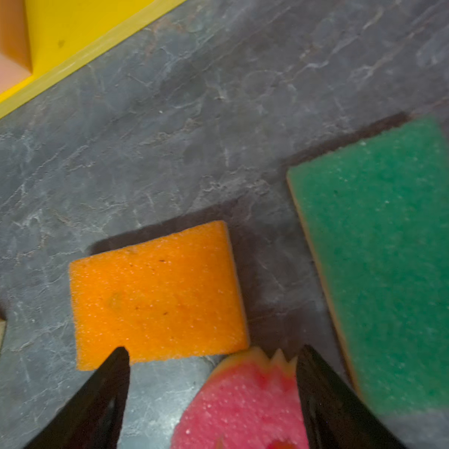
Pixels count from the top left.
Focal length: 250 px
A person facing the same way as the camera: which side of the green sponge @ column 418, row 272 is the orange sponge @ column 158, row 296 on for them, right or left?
Left.
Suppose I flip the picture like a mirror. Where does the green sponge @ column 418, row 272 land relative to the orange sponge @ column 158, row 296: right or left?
Left.
